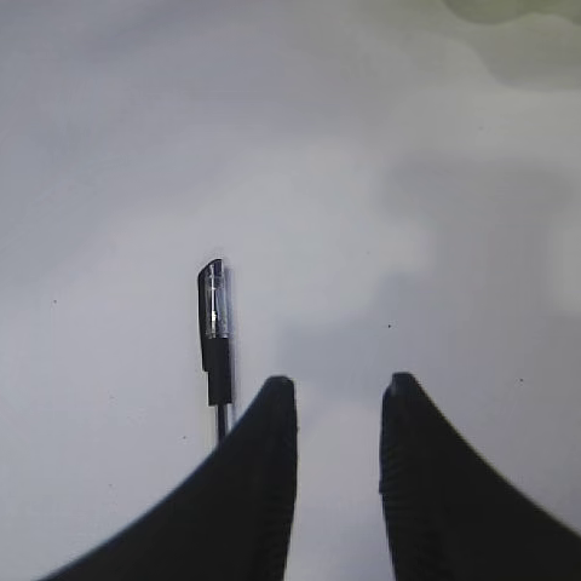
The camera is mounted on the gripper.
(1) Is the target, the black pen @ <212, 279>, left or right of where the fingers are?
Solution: Left.
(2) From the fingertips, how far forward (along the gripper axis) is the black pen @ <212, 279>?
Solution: ~0.160 metres.
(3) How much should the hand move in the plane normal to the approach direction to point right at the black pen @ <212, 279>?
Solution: 0.057 metres to the left, 0.050 metres down.
